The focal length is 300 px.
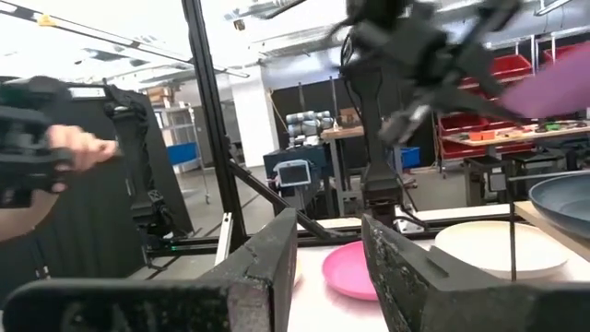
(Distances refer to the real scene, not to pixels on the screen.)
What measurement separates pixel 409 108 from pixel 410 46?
2.55 inches

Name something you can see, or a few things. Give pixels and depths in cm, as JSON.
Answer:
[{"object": "beige plate", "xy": [499, 249], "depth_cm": 54.7}]

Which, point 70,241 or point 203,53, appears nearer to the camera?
point 203,53

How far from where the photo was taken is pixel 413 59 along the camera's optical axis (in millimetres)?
301

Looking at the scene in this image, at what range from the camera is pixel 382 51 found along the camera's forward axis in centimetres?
33.0

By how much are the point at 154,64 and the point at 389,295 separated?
16.520 feet

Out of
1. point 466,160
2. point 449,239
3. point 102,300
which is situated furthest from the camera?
point 466,160

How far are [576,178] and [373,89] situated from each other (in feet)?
1.23

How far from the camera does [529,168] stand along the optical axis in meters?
2.43

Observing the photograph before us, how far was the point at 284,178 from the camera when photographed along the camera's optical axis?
272.7 centimetres

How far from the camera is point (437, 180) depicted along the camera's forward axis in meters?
3.73

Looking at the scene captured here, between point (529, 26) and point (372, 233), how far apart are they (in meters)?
5.18

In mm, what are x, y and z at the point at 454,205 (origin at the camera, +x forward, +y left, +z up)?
(2908, -1542, -368)

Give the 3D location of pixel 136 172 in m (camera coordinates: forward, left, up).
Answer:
(0.749, 0.401, -0.014)

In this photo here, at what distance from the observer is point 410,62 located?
0.30m

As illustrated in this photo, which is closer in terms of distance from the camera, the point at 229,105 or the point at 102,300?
the point at 102,300

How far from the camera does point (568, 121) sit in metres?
2.65

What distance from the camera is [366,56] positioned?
1.178ft
